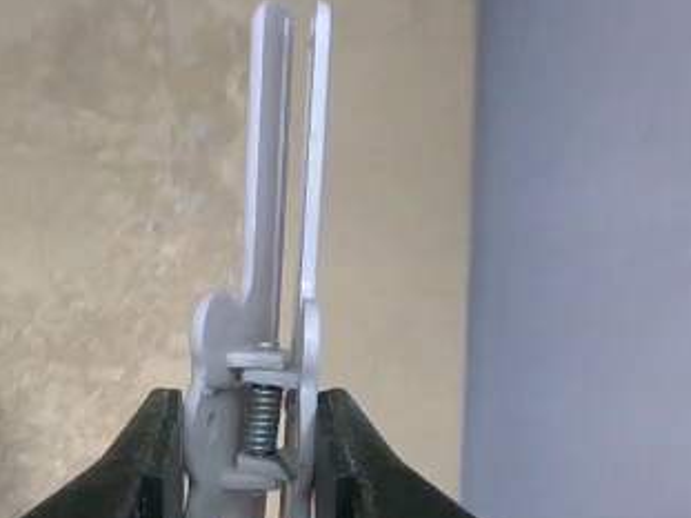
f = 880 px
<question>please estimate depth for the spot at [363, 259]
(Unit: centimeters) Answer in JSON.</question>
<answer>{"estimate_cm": 37.0}</answer>
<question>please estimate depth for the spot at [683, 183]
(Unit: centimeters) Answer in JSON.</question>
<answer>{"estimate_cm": 33.8}</answer>
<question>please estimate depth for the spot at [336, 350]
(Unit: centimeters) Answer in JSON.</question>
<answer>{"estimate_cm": 36.2}</answer>
